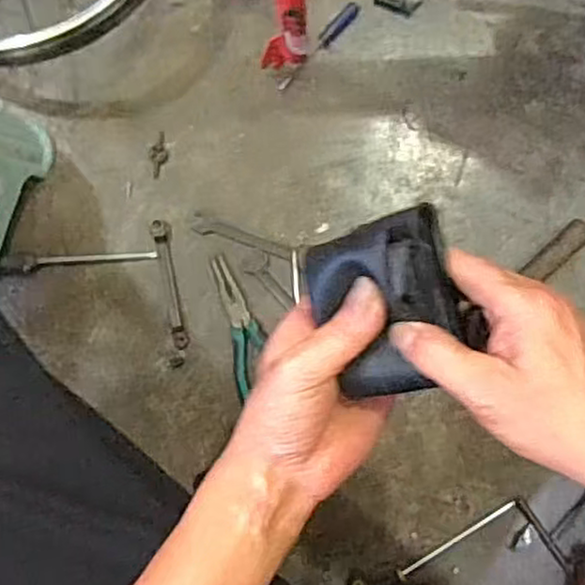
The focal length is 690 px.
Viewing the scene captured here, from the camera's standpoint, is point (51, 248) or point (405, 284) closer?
point (405, 284)

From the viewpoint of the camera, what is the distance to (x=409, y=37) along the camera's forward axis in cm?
79.3

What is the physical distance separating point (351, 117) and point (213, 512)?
540 millimetres

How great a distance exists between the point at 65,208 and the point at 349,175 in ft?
1.025

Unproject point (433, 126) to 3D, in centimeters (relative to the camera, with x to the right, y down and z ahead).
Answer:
(16.9, -19.7, 79.9)

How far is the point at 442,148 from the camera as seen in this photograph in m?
0.791

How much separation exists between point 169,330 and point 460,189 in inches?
14.50

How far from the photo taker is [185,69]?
0.803m

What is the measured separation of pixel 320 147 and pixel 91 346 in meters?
0.338

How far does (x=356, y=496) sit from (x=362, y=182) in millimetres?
357

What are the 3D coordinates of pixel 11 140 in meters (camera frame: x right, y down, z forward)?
(-0.276, -0.153, 0.743)

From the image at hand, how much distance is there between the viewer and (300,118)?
79.6cm

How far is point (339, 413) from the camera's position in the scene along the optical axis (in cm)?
38.4

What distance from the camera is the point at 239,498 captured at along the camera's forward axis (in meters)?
0.371

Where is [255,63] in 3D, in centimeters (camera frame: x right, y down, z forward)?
(-3.7, -25.9, 79.6)

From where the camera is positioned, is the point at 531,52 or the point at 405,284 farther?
the point at 531,52

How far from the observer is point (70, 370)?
0.795 meters

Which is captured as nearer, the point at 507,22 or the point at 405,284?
the point at 405,284

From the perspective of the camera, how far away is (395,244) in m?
0.350

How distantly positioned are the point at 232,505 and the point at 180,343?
428mm

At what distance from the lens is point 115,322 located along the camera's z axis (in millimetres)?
793
